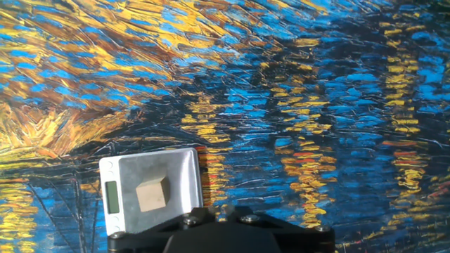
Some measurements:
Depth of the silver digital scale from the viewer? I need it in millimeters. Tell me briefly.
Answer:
Looks like 378 millimetres.
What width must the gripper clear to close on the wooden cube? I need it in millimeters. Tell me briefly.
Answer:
Looks like 31 millimetres.
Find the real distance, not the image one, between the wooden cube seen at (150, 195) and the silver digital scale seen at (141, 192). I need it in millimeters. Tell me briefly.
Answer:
Just about 12 millimetres.
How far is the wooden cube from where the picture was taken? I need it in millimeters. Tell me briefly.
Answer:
377 millimetres, roughly.
